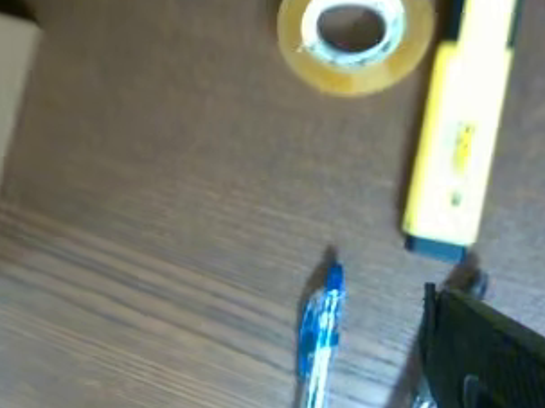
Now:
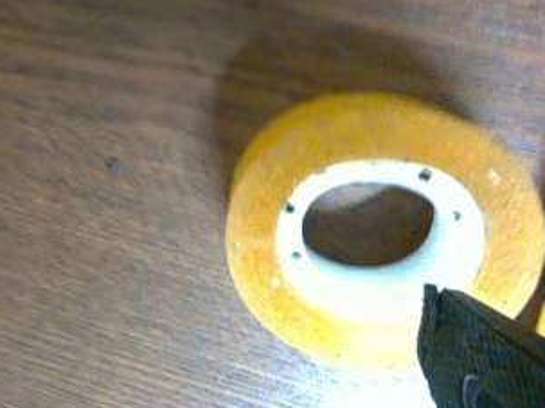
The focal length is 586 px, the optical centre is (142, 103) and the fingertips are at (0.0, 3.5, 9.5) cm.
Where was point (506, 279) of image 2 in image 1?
[415, 44]
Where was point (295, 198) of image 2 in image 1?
[312, 5]
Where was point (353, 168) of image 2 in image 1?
out of view
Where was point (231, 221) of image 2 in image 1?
[278, 22]
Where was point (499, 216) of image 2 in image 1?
[411, 7]
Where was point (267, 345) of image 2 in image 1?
[294, 87]
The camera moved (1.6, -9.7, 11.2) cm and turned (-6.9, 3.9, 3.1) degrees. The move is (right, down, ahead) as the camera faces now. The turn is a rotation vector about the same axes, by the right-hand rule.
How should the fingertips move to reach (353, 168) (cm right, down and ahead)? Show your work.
Match in image 1: out of view, so can't triangulate
Depth by eye ~ 11.2 cm
Right of the camera = (x - centre x) * depth / focal length = (353 - 142) * 11.2 / 586 = 4.0 cm
Down from the camera = (y - centre y) * depth / focal length = (168 - 103) * 11.2 / 586 = 1.2 cm
From the fingertips = (right, down, depth) - fingertips = (4.0, 1.2, 11.2) - (0.0, 3.5, 9.5) = (4.0, -2.3, 1.7) cm
Between the fingers? no
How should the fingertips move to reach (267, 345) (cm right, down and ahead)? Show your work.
Match in image 1: (294, 87)
Lens distortion: small
Corrected for the turn = (294, 87) rotated by (6.9, -3.9, -3.1) degrees = (251, 9)
Disparity in y = 9 - 345 = -336 px
Pixels from centre = 9 - 103 = -94 px
Depth = (focal length * move down - pixels from centre * move ahead) / disparity = (586 * (-9.7) - (-94) * 11.2) / (-336) = (-5684.2 - (-1052.8)) / (-336) = -4631.4 / (-336) = 13.8 cm
Right of the camera = (x - centre x) * depth / focal length = (267 - 142) * 13.8 / 586 = 2.9 cm
Down from the camera = (y - centre y) * depth / focal length = (345 - 103) * 13.8 / 586 = 5.7 cm
From the fingertips = (right, down, depth) - fingertips = (2.9, 5.7, 13.8) - (0.0, 3.5, 9.5) = (2.9, 2.2, 4.3) cm
Between the fingers? no
